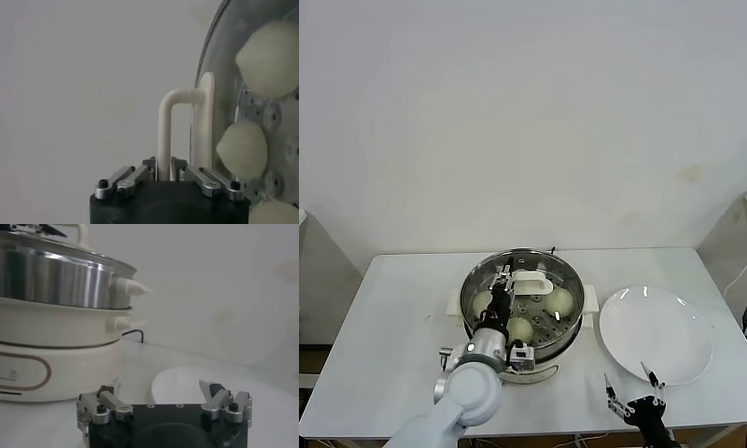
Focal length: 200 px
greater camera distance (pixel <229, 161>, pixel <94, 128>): Pixel <94, 128>
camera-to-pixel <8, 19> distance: 53.7 centimeters
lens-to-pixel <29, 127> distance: 48.7 centimeters
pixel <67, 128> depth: 49.4 centimeters
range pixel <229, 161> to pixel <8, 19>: 63.3 centimeters
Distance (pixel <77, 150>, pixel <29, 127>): 12.7 centimeters
